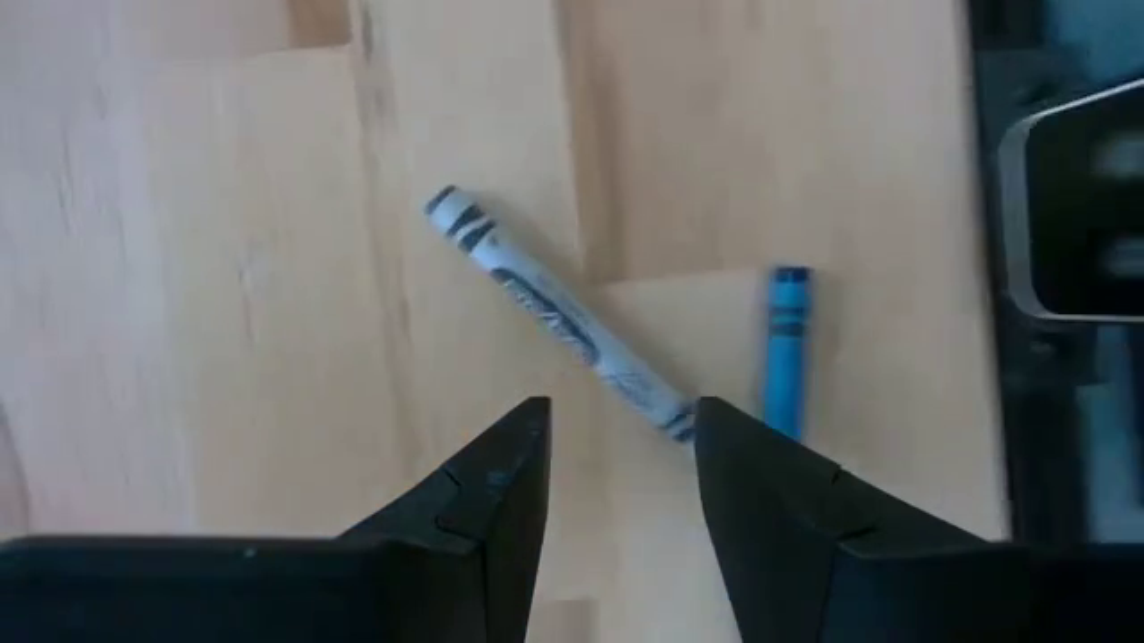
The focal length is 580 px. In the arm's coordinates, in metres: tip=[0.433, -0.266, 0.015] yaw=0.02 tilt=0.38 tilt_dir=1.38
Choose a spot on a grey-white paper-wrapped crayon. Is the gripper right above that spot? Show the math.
Grey-white paper-wrapped crayon: pixel (558, 313)
Where the gripper would land: (614, 414)
Error right in the image ≈ -0.013 m
Error up in the image ≈ 0.021 m
Image right, in the arm's axes = (cos(yaw), sin(yaw)) = (cos(0.02), sin(0.02)) = (1.000, 0.020)
Image up, in the arm's axes = (-sin(yaw), cos(yaw)) = (-0.020, 1.000)
Move = error right × image right + error up × image up = -0.013 × (1.000, 0.020) + 0.021 × (-0.020, 1.000) = (-0.013, 0.021) m
Goal = tip + move = (0.433, -0.266) + (-0.013, 0.021) = (0.420, -0.245) m
Length of the move = √((-0.013)² + 0.021²) = 0.025 m
Lined up (within 0.02 m)? 0.025 ≥ 0.02, so no
